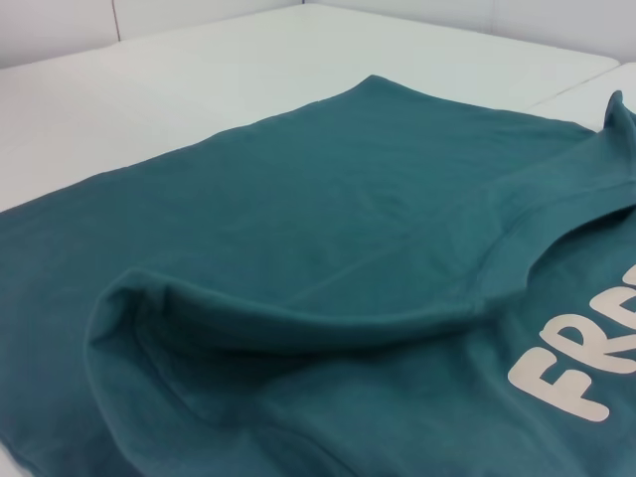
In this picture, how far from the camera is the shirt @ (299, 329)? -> In this image, the depth of the shirt @ (299, 329) is roughly 11.8 in.
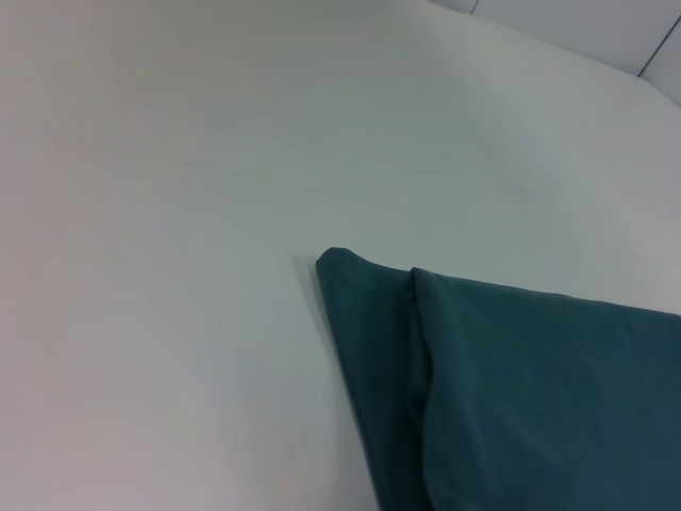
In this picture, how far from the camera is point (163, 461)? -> In this image, the depth of point (163, 461) is roughly 8.9 in.
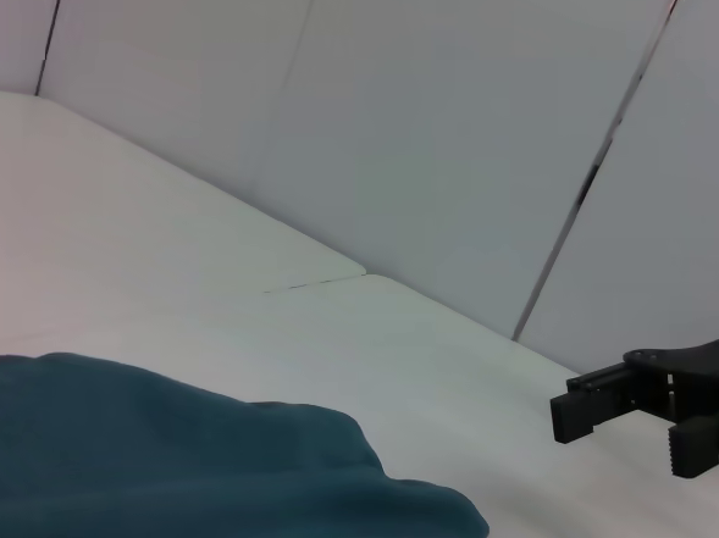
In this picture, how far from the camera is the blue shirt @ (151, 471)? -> In this image, the depth of the blue shirt @ (151, 471) is roughly 14.4 in.
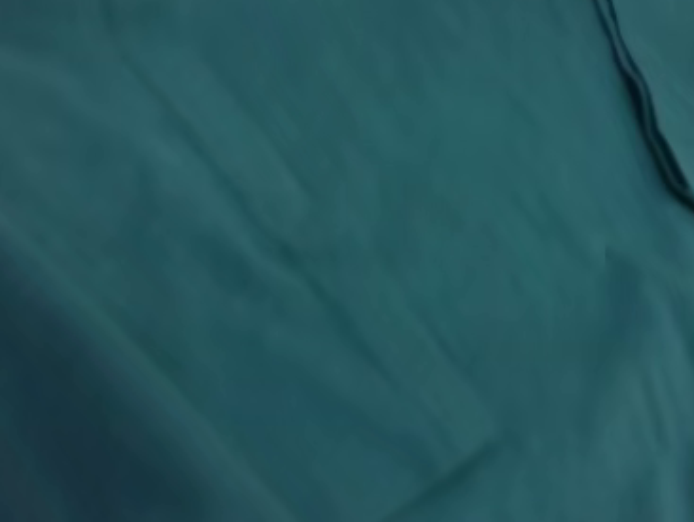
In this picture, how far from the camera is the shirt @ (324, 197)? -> In this image, the depth of the shirt @ (324, 197) is roughly 11.5 in.
